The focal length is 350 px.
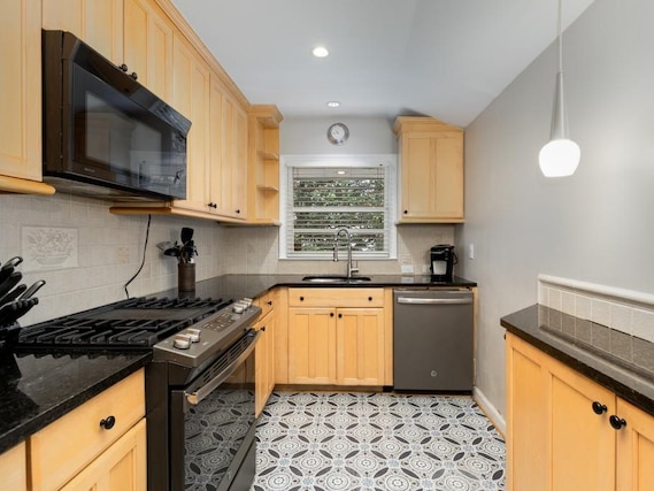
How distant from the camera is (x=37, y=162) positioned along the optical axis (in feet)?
3.41

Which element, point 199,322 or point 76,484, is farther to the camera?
point 199,322

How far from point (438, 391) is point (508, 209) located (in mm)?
1613

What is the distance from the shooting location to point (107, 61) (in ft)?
4.01

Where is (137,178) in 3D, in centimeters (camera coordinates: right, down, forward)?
(-75, -27, 143)

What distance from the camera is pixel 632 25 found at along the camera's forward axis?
4.03 ft

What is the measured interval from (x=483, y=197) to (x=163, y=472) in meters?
2.59

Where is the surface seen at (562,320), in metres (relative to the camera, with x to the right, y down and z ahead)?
(1.03, 0.33, 1.50)

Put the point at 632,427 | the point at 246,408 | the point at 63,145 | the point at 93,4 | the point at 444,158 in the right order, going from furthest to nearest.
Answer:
the point at 444,158 → the point at 246,408 → the point at 93,4 → the point at 63,145 → the point at 632,427

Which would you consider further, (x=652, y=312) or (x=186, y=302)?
(x=186, y=302)

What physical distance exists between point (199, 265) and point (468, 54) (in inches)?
98.0

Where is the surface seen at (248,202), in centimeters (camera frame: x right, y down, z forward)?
(-68, -37, 308)

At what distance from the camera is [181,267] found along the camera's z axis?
2352mm

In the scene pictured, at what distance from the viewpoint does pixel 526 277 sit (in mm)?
2010

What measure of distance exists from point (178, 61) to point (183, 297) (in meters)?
1.31

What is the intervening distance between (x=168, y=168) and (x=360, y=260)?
87.1 inches

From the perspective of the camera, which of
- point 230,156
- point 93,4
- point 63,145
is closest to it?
point 63,145

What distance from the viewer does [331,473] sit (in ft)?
6.46

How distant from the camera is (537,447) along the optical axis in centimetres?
123

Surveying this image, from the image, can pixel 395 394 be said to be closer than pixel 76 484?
No

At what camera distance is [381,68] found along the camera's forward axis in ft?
7.93

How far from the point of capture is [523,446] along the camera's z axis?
134 cm

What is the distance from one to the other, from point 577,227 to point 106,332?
6.44 ft
